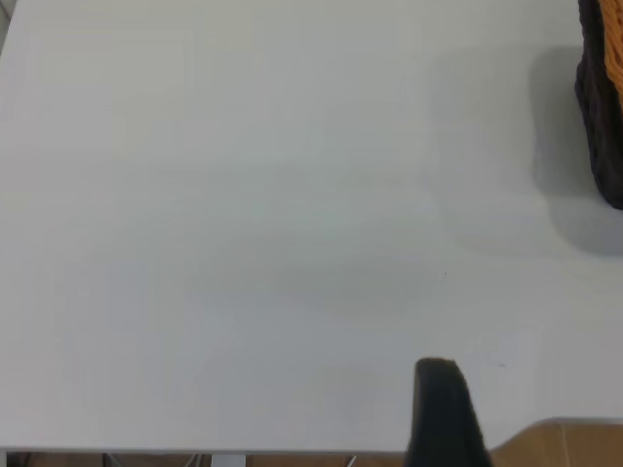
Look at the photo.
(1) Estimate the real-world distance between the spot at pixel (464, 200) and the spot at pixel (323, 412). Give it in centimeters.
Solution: Approximately 20.3 centimeters.
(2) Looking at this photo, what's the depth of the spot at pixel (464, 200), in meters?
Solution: Approximately 0.536 meters.
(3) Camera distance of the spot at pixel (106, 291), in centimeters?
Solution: Approximately 51.1 centimeters.
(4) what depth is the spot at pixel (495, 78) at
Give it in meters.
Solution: Approximately 0.590 meters.
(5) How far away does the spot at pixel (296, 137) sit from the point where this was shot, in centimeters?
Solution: Approximately 56.9 centimeters.
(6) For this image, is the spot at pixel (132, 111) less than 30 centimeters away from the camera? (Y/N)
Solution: N.
